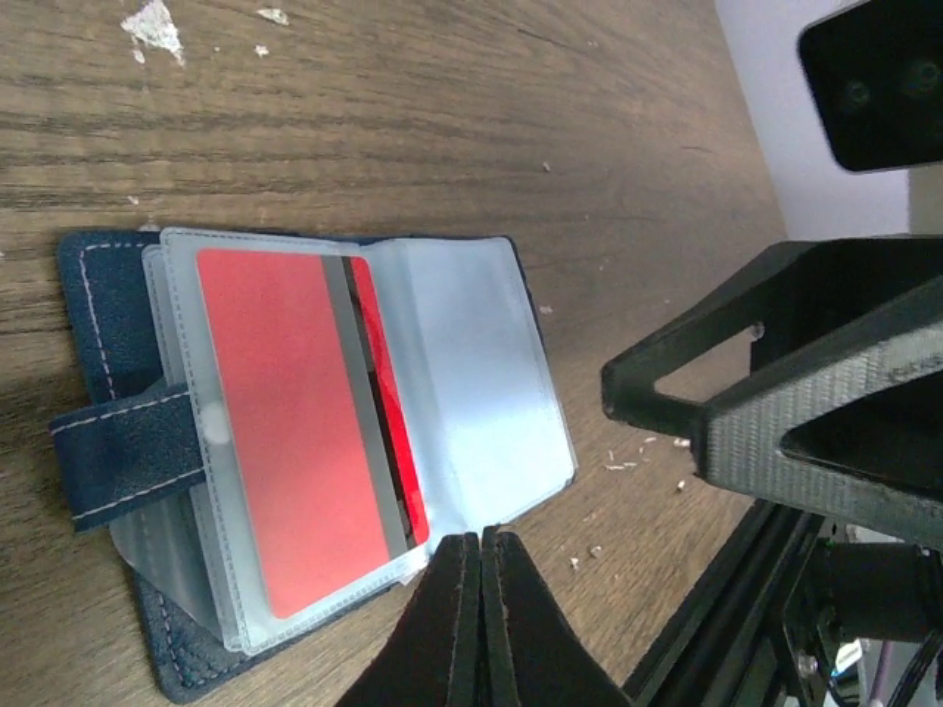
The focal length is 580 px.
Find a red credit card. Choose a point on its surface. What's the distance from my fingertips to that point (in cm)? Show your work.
Where the fingertips would meet: at (481, 568), depth ≈ 9.5 cm
Red credit card: at (296, 324), depth ≈ 14.7 cm
Ahead = object depth − fingertip depth = 14.7 − 9.5 = 5.2 cm
Right of the fingertips ≈ -4.7 cm
Down from the fingertips ≈ -4.3 cm
Distance = √(ahead² + right² + down²) = √(5.2² + (-4.7)² + (-4.3)²) = 8.2 cm
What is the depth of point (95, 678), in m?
0.11
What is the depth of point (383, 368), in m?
0.17
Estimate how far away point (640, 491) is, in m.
0.28
